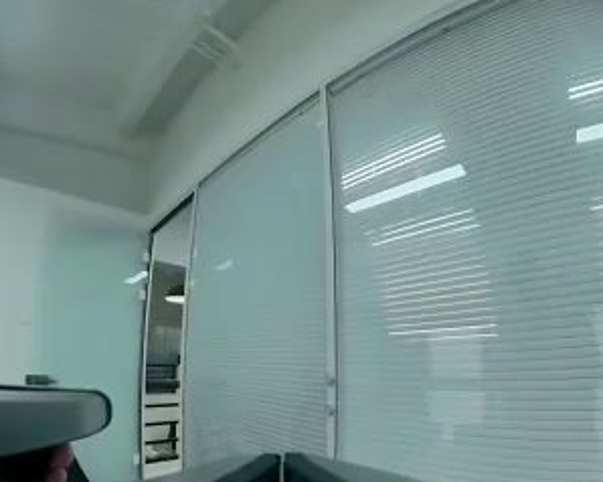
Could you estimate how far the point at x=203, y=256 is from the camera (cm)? 166.2
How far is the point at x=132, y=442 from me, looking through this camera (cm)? 185.7
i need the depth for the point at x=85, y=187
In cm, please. 229.6
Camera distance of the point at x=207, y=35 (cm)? 203.2
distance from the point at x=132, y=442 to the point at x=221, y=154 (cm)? 222.4
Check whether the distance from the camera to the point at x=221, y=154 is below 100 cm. nope
